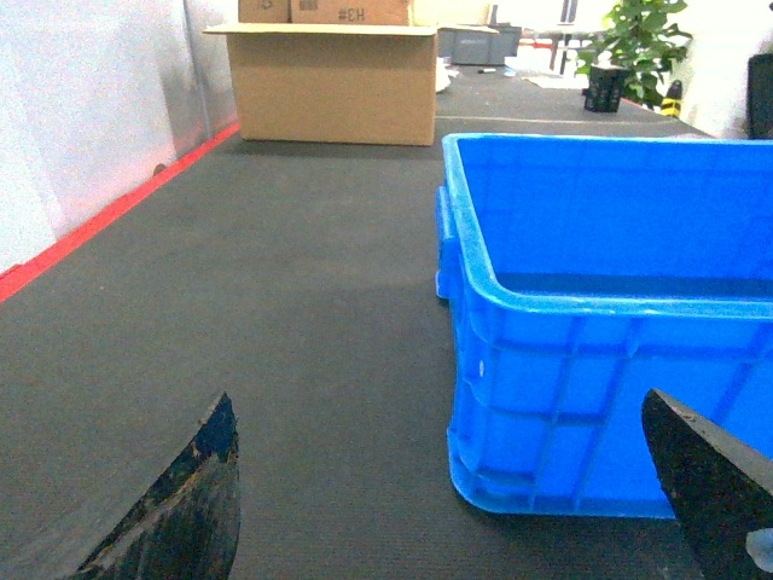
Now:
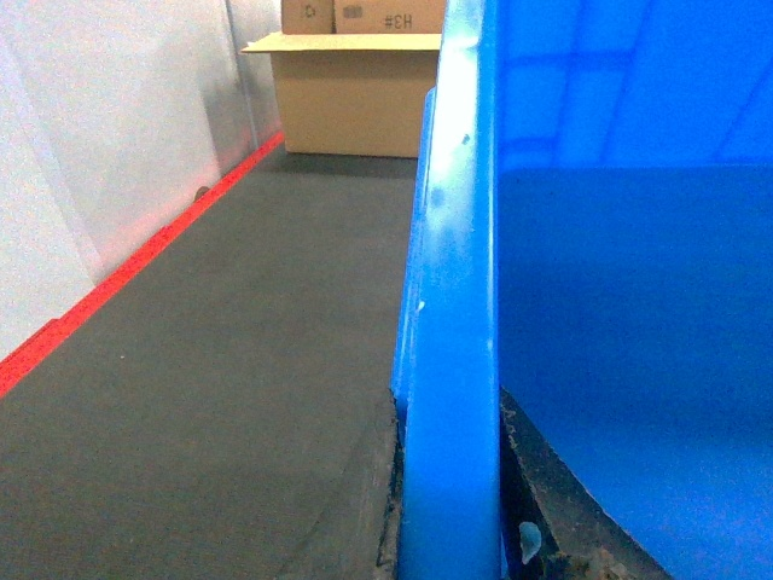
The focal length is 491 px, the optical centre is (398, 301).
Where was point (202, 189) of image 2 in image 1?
[160, 166]
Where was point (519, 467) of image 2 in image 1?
on the gripper
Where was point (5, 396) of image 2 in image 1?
out of view
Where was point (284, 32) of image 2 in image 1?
[241, 21]
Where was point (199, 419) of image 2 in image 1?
[193, 326]
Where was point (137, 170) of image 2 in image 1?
[99, 135]
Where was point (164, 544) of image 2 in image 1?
[177, 411]
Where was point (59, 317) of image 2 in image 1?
[24, 262]
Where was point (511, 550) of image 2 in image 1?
on the gripper
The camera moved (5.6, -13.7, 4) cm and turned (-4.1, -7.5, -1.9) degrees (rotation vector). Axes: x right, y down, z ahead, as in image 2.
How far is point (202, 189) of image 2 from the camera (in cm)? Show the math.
In image 1: (160, 166)
Lens distortion: small
Without the rotation = (160, 166) rotated by (4.1, 7.5, 1.9) degrees = (236, 129)
Shift in y = 129 - 189 = -60 px
Pixels from centre = 129 - 301 = -172 px
Depth = (focal length * move down - pixels from centre * move ahead) / shift = (491 * (-13.7) - (-172) * 4) / (-60) = (-6726.7 - (-688)) / (-60) = -6038.7 / (-60) = 100.6 cm
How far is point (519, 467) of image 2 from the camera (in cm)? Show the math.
In image 1: it moves with the camera, so can't triangulate
Estimated depth ~ 7.7 cm
